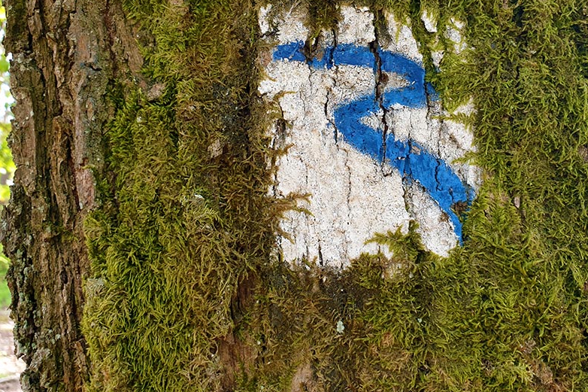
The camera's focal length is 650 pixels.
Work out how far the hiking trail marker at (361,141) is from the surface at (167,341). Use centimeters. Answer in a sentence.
In the real scene, the hiking trail marker at (361,141) and the surface at (167,341) are separated by 13.9 centimeters, point to point.
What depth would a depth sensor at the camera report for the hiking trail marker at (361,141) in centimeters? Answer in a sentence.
From the lens, the hiking trail marker at (361,141) is about 31.0 centimeters away.
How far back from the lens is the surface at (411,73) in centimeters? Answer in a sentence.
The surface at (411,73) lies at roughly 31.4 centimeters from the camera.
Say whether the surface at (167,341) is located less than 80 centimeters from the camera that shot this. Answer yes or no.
Yes.
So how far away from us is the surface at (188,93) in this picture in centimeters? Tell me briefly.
The depth of the surface at (188,93) is 32.7 centimeters.
